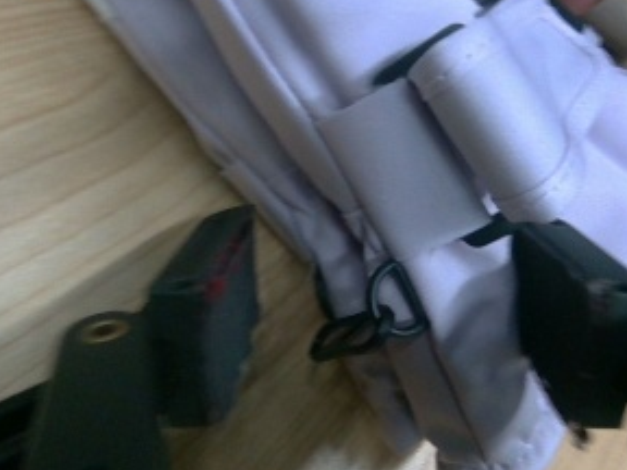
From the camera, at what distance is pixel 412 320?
0.088 m

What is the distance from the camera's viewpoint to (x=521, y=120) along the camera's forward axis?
0.081m

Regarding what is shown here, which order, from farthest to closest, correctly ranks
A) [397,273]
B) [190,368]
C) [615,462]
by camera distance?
[615,462] → [397,273] → [190,368]

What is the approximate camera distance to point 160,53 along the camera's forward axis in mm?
107

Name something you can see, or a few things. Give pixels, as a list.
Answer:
- small black ring (386,312)

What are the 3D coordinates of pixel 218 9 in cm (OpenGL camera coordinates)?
(-1.7, 4.1, -8.6)

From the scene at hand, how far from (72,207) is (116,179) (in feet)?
0.036

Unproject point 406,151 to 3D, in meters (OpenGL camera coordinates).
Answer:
(0.017, 0.015, -0.086)

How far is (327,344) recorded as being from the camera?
3.97 inches

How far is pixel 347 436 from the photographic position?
10.6 centimetres

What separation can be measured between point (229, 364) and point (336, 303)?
0.029 metres

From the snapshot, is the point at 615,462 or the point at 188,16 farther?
the point at 615,462

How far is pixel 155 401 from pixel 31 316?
49mm

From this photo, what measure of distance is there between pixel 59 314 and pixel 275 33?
66 millimetres

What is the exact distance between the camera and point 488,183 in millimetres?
85

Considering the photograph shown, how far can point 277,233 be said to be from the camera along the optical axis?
10.5 centimetres

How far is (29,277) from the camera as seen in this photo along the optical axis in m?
0.092

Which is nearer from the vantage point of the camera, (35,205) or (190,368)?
(190,368)
